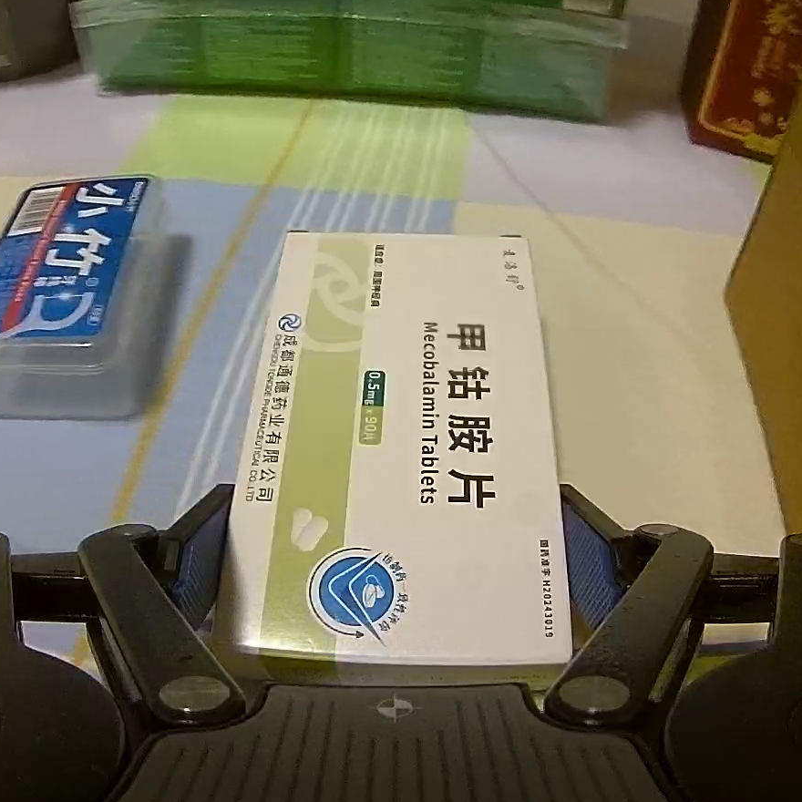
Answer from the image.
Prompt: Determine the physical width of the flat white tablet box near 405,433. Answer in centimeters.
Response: Just about 6.4 centimeters.

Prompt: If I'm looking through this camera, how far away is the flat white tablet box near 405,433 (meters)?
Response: Roughly 0.138 meters from the viewpoint.

